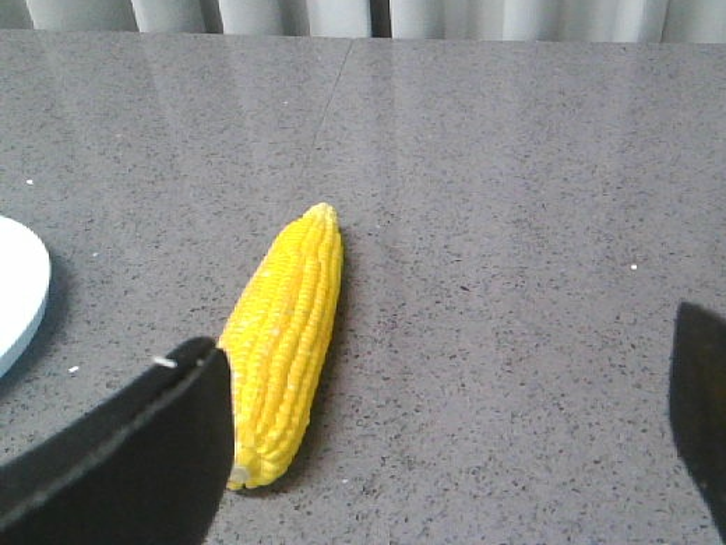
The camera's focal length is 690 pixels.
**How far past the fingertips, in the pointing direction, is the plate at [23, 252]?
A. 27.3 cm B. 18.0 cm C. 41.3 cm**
A. 27.3 cm

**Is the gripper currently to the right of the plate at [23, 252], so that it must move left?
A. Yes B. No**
A. Yes

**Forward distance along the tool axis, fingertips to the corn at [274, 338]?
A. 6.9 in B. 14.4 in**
A. 6.9 in

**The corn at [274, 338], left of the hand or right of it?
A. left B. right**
A. left

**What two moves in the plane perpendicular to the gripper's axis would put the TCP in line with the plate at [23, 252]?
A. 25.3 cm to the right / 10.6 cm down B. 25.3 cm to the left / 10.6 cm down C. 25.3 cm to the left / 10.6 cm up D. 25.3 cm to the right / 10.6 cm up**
B. 25.3 cm to the left / 10.6 cm down

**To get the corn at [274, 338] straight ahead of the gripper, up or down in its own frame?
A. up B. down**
B. down

